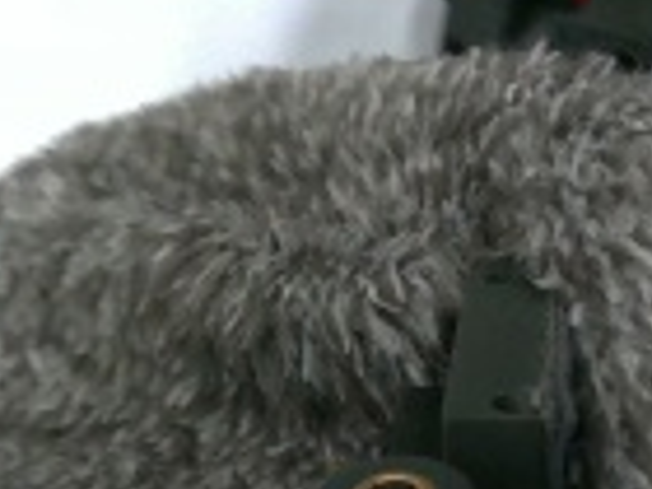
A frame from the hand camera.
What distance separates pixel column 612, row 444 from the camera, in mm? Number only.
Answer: 79
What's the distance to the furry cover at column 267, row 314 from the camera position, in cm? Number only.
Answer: 9.3
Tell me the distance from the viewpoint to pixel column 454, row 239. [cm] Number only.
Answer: 9.3
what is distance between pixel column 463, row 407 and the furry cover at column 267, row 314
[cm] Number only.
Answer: 2.5
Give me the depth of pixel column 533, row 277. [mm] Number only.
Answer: 89
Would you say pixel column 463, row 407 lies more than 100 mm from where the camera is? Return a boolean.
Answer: False
